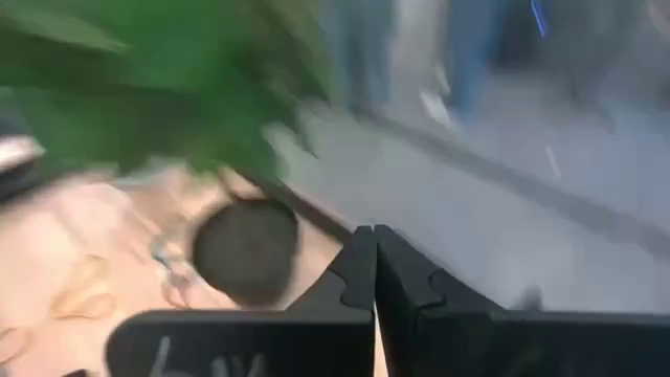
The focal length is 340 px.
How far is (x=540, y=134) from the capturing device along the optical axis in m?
1.107

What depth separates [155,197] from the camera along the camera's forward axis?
52.7 cm

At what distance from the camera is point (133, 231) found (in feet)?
1.582

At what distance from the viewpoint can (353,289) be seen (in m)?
0.063

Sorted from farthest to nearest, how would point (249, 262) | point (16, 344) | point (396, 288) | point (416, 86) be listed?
point (416, 86)
point (16, 344)
point (249, 262)
point (396, 288)

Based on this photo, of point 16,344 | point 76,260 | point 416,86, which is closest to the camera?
point 16,344

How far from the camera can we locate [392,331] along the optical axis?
76mm

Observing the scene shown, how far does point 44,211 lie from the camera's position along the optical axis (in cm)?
51.0

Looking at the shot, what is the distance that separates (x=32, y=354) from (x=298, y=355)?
498 mm

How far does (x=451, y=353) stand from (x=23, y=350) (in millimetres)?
510

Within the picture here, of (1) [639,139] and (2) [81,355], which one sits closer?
(2) [81,355]

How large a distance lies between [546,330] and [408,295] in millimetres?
32

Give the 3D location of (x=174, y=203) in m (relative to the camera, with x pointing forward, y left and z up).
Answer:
(0.516, 0.241, -0.026)

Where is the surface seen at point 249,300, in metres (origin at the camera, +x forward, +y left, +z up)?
(0.383, 0.093, -0.128)

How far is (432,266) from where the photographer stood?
73mm

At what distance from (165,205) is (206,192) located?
6.2cm

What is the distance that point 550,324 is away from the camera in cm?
3.4

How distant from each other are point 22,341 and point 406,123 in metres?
1.109

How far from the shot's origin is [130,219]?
1.631ft

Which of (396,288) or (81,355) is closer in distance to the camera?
(396,288)

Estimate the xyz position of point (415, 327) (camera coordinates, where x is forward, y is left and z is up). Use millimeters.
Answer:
(62, -15, -26)

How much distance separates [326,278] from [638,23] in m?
1.328

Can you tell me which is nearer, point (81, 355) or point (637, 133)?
point (81, 355)
